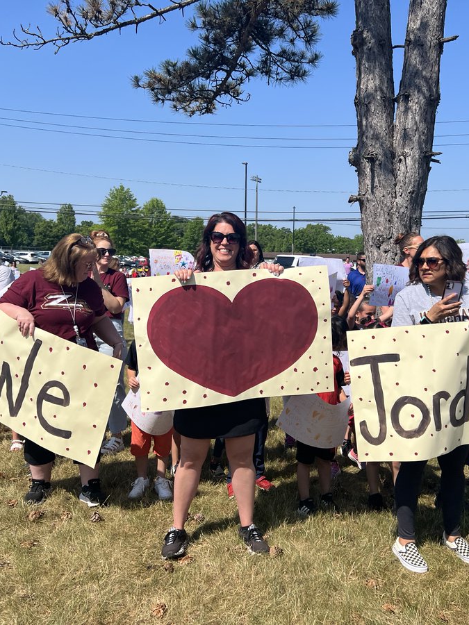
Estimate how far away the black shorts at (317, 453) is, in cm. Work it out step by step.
Edges: (296, 452), (334, 459)
Real span ~ 29.7 cm
Span in the image = sqrt((334 - 296)**2 + (459 - 452)**2) = 39 px
Focal length ~ 560 px
Depth = focal length * real span / span in the image = 560 * 29.7 / 39 = 426.5 cm
